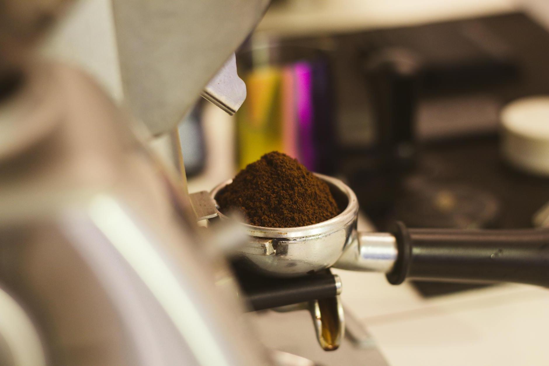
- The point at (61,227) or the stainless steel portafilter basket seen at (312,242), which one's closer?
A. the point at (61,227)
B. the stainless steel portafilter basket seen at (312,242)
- A
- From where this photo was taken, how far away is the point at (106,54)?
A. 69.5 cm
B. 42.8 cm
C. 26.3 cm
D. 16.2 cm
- B
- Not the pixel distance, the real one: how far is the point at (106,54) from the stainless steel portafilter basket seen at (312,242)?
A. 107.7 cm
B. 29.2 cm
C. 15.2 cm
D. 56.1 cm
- C
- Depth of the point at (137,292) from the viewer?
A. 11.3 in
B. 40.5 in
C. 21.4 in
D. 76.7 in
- A
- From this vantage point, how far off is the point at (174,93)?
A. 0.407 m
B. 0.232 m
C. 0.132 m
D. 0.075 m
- A
